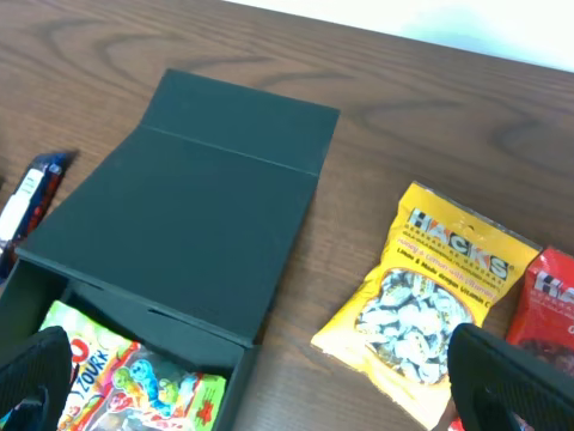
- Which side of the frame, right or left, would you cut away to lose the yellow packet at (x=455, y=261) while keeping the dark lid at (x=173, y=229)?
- right
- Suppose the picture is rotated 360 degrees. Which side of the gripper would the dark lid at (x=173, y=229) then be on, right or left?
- left
